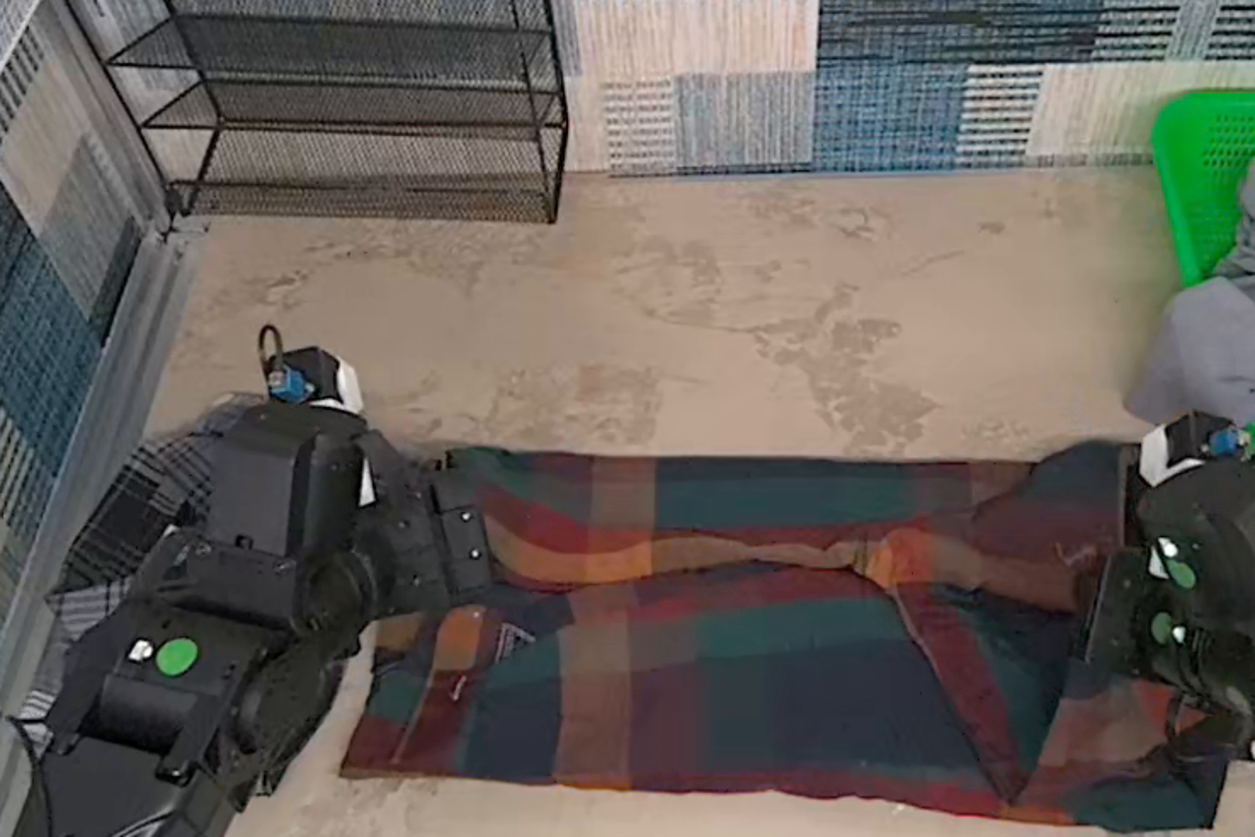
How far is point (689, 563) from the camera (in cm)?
95.2
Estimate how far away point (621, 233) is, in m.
1.203
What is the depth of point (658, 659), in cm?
91.3
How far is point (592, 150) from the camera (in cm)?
124.2
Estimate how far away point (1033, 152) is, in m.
1.273
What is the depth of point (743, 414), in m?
1.071
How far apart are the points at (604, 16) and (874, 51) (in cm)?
24.7
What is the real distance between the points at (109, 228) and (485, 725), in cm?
63.3
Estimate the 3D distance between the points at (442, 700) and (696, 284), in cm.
42.7
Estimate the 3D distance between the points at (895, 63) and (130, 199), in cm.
73.3
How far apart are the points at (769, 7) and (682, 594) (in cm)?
51.3
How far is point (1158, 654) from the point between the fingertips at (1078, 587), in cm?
12.6
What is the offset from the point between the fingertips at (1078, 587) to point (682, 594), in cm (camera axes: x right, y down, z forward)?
-24.8, 3.7, 14.8
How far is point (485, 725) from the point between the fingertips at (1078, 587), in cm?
40.6
